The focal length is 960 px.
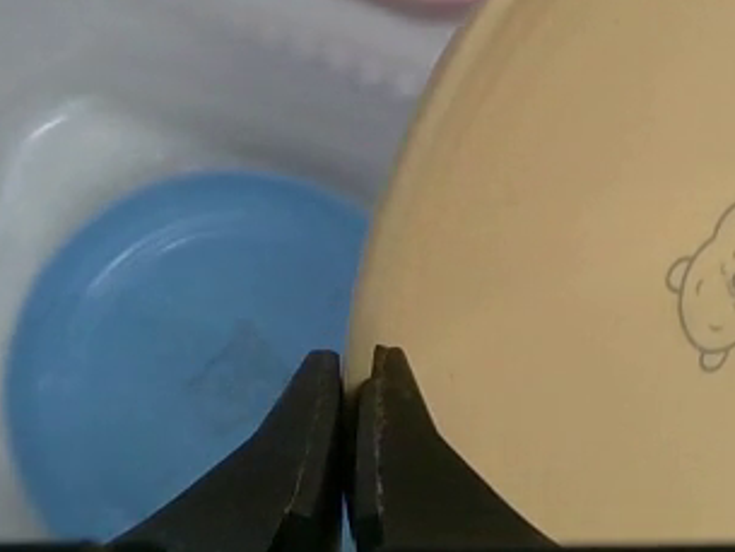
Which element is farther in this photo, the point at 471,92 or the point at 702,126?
the point at 702,126

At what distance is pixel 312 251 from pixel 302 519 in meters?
0.345

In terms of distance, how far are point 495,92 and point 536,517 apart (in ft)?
0.259

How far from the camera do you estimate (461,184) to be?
14.8 centimetres

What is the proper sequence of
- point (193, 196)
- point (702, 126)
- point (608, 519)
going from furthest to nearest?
point (193, 196)
point (608, 519)
point (702, 126)

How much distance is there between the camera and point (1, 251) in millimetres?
443

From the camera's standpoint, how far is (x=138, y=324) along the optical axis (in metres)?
0.427

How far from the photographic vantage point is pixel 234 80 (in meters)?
0.419

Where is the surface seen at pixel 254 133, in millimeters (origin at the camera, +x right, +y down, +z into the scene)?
(-52, -66, 440)

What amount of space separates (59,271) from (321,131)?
0.131 meters

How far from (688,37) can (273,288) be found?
0.960 ft

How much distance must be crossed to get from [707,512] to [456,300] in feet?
0.256

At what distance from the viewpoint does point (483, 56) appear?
0.138 m

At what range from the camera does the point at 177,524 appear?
8.2 centimetres

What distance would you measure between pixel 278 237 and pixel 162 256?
52 millimetres

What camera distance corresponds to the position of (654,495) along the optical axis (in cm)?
18.4

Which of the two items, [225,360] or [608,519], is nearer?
[608,519]

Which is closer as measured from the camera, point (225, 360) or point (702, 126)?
point (702, 126)

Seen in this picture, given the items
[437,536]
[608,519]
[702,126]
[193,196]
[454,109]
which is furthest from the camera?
[193,196]

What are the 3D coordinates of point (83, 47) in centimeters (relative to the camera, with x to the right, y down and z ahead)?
(-12.1, -9.7, 40.4)

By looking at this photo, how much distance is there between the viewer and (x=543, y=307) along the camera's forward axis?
0.529 feet

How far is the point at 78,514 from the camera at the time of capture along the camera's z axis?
0.423 metres

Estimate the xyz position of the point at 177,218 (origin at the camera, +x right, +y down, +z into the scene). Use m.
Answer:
(-0.084, -0.026, 0.423)
